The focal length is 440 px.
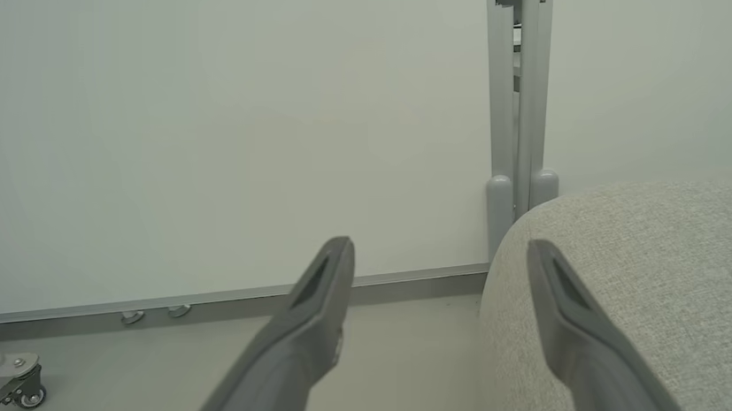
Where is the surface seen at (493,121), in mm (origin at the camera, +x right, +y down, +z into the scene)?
(176, -115, 581)

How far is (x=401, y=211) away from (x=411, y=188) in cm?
4.1

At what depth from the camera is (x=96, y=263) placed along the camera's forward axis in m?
0.742

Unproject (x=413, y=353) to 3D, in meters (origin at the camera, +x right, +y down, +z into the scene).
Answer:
(0.074, 0.227, 0.652)

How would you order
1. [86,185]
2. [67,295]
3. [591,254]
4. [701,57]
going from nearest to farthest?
[591,254] < [701,57] < [86,185] < [67,295]

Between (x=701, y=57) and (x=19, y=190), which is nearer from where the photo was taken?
(x=701, y=57)

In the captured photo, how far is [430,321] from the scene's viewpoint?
70.3 cm

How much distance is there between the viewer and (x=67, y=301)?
0.786m

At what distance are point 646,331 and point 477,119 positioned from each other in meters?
0.418

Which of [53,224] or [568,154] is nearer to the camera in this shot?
[568,154]

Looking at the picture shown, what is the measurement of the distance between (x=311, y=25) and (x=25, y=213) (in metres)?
0.523

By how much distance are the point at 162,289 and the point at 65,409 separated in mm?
216

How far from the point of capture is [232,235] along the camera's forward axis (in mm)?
699

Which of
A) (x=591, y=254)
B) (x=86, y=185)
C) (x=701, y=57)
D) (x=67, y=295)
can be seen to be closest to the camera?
(x=591, y=254)

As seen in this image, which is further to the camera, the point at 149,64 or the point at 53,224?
the point at 53,224

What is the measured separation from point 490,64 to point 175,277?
1.938 feet

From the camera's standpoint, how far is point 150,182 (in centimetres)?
66.3

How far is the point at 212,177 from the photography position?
2.140 ft

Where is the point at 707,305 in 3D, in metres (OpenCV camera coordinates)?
(0.178, 0.052, 0.201)

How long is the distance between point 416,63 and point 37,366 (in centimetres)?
71.5

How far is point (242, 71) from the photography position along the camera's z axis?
1.894 ft

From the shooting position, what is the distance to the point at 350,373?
2.109ft

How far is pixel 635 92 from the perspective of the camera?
54.4cm
